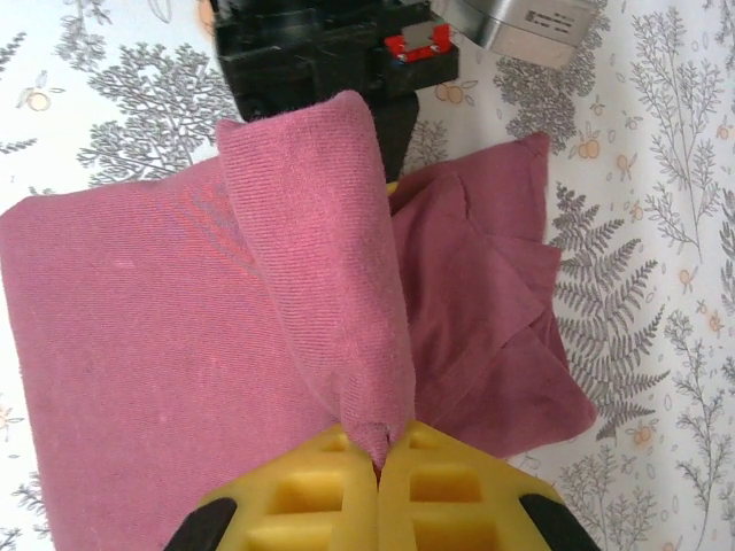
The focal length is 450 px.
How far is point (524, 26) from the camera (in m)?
0.15
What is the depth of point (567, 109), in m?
0.27
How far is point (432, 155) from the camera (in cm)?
23.8
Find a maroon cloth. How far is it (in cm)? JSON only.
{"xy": [185, 389], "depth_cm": 18.1}
